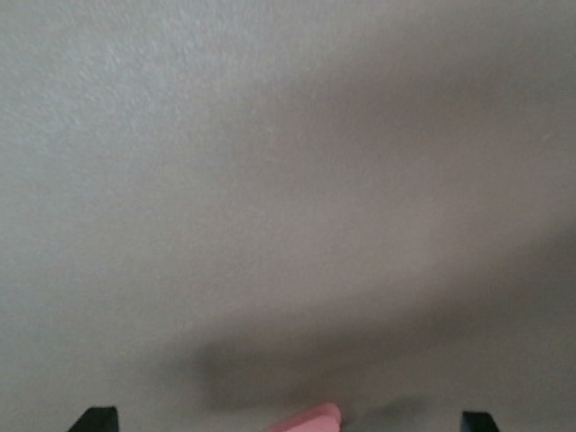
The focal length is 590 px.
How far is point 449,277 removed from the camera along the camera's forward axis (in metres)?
0.159

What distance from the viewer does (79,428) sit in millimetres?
140

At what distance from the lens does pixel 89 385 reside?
18.5 centimetres

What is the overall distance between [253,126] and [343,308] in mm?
57

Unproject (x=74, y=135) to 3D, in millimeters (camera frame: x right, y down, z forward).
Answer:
(-59, -22, 166)

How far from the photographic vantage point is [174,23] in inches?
6.08

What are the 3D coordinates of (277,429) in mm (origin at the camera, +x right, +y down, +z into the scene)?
(-3, 64, 175)

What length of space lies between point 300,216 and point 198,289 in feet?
0.122

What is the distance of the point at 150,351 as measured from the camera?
17.9cm

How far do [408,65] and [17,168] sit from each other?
0.370 ft

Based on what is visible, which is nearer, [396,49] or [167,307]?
[396,49]

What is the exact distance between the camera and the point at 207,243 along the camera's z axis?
168 mm

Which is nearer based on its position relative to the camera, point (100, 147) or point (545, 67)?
point (545, 67)

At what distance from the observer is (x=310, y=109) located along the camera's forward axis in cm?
15.4

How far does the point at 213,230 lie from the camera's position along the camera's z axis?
6.55 inches

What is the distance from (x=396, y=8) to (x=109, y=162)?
0.088m

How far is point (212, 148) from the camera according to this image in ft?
0.528

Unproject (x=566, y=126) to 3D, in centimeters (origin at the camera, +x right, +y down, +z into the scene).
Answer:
(7.1, -2.3, 14.5)

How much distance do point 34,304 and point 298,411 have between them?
8.6 cm

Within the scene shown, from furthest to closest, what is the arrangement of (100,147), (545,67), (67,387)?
(67,387)
(100,147)
(545,67)

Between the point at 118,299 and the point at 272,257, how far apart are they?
0.049 meters

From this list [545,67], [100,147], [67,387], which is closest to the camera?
[545,67]

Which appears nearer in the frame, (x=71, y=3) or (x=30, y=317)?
(x=71, y=3)
